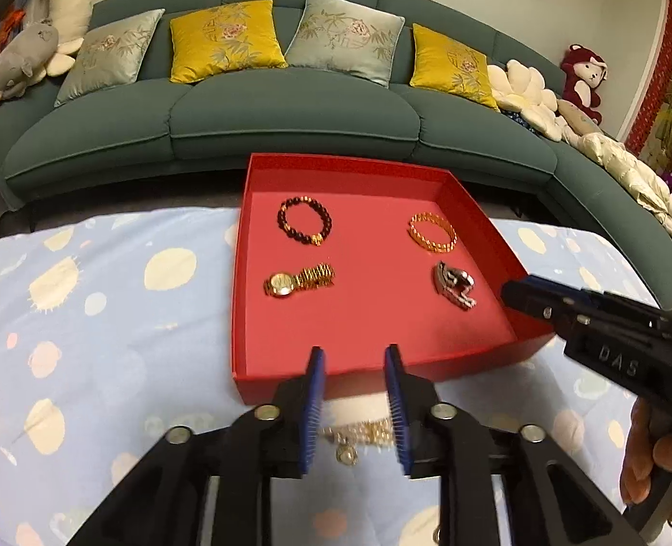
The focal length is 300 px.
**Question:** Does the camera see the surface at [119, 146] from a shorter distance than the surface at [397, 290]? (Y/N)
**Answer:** N

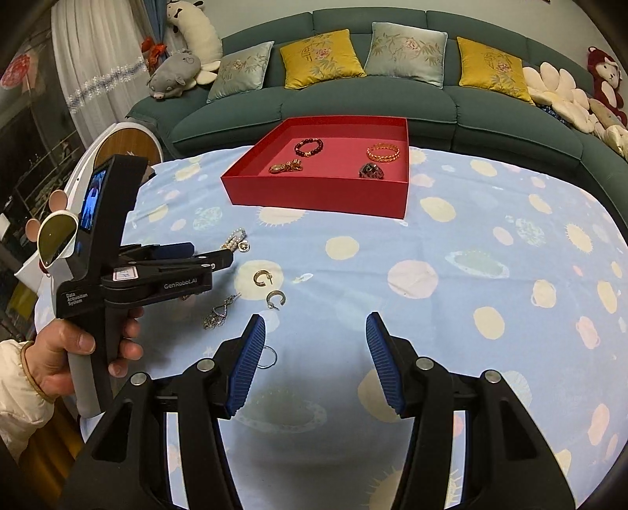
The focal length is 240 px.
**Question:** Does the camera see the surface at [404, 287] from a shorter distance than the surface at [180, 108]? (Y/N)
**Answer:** Y

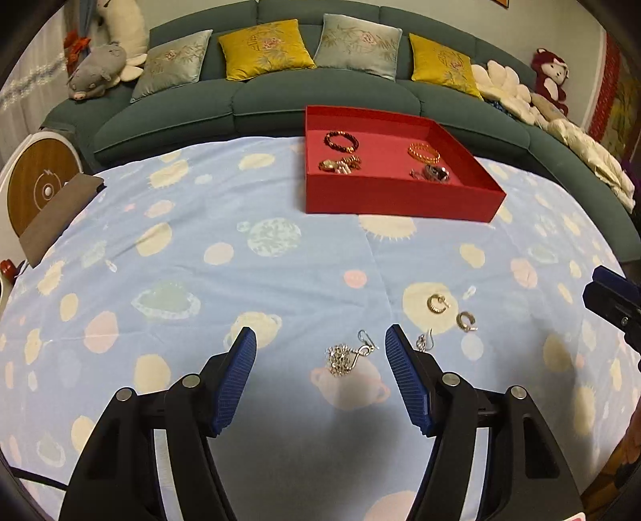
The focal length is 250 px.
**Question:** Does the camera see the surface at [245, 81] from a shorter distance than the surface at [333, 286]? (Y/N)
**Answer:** N

